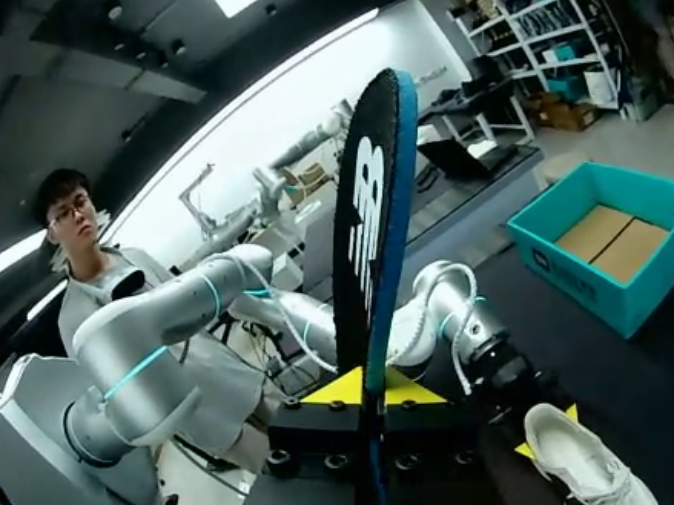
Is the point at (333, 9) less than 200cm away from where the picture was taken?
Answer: No.
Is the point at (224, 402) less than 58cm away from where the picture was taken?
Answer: No.
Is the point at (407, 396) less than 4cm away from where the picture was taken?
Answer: No.
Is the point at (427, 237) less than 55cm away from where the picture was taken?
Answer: No.
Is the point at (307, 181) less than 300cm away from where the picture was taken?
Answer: No.
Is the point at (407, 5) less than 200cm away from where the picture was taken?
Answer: No.
